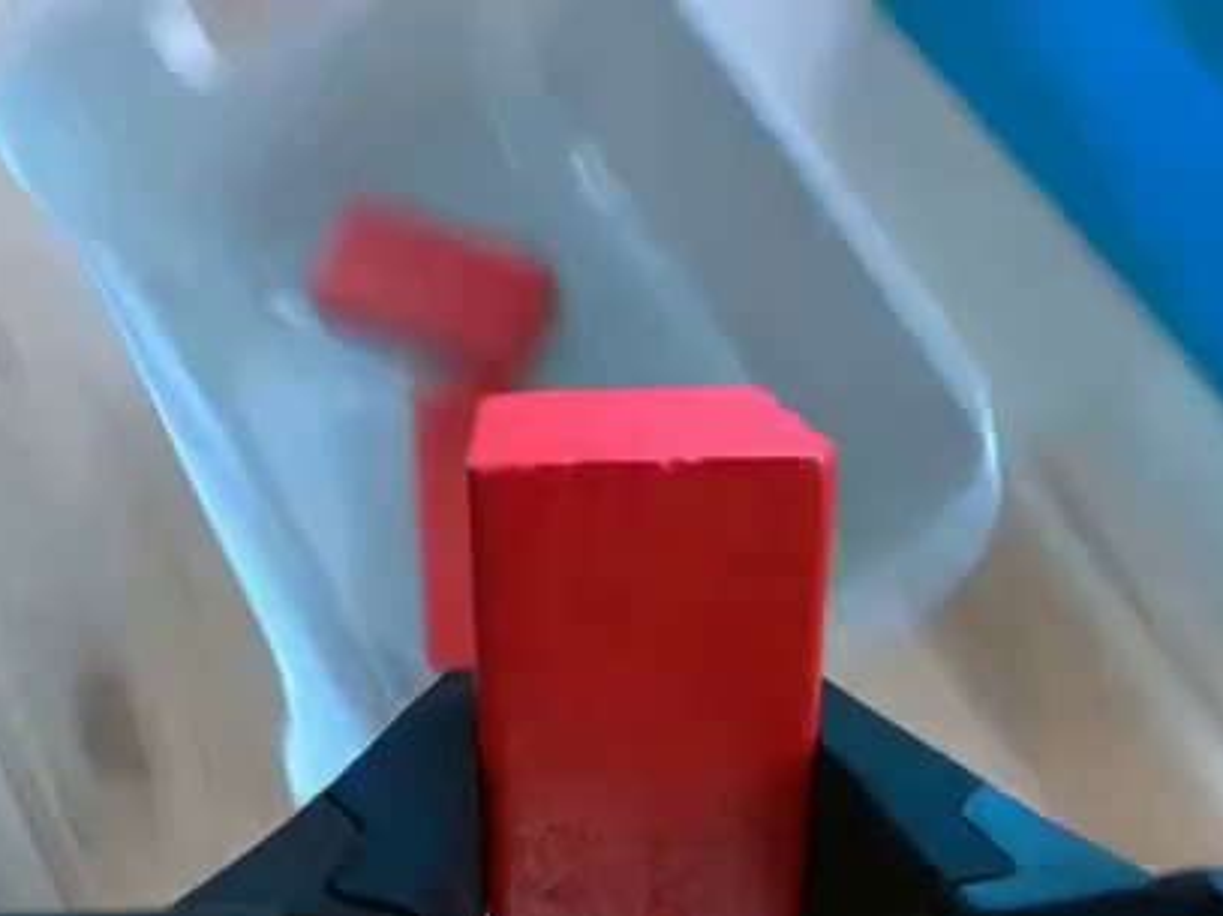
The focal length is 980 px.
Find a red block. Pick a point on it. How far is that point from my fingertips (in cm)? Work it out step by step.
Where the fingertips would meet: at (620, 711), depth ≈ 10.9 cm
Red block: at (647, 491), depth ≈ 7.6 cm
Forward = object depth − fingertip depth = 7.6 − 10.9 = -3.3 cm
Right of the fingertips ≈ -0.1 cm
Down from the fingertips ≈ -2.3 cm
Total distance = √(forward² + right² + down²) = √((-3.3)² + (-0.1)² + (-2.3)²) = 4.0 cm
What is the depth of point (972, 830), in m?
0.068
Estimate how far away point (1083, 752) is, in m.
0.233
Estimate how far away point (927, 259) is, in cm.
26.1
